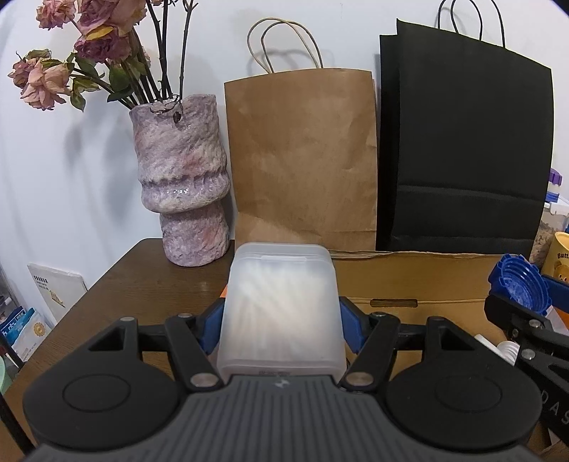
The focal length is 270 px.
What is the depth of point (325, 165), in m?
0.33
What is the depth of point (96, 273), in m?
0.62
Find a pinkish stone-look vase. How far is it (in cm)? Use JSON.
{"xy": [182, 161], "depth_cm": 30.6}
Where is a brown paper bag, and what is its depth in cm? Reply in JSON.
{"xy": [303, 145], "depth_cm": 33.2}
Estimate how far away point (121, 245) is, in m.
0.55
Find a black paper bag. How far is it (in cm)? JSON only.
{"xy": [467, 133], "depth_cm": 24.3}
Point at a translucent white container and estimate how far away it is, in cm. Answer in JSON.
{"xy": [281, 326], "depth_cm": 11.2}
